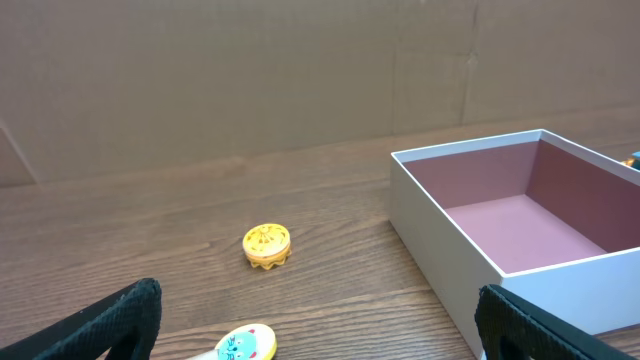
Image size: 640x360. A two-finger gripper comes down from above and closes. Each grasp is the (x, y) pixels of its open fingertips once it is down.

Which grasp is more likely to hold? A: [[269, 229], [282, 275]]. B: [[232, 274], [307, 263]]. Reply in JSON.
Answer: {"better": "A", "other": "slips"}

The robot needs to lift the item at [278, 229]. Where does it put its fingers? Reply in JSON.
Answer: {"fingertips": [[237, 259], [300, 244]]}

